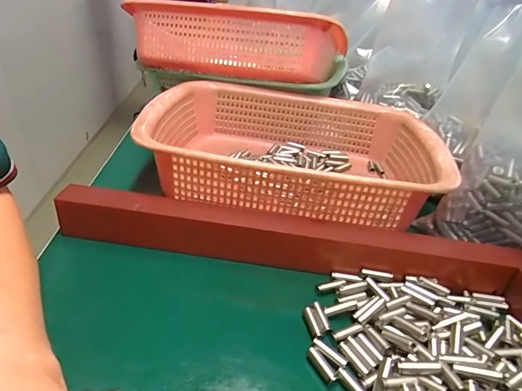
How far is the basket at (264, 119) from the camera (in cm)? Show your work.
Edge pixels: (129, 131), (460, 177)
Real size ≈ 36.1 cm
Size in pixels = √((460 - 129)² + (177 - 131)²) = 334 px
Focal length ≈ 380 px
Distance = focal length × real size / size in pixels = 380 × 36.1 / 334 = 41.1 cm
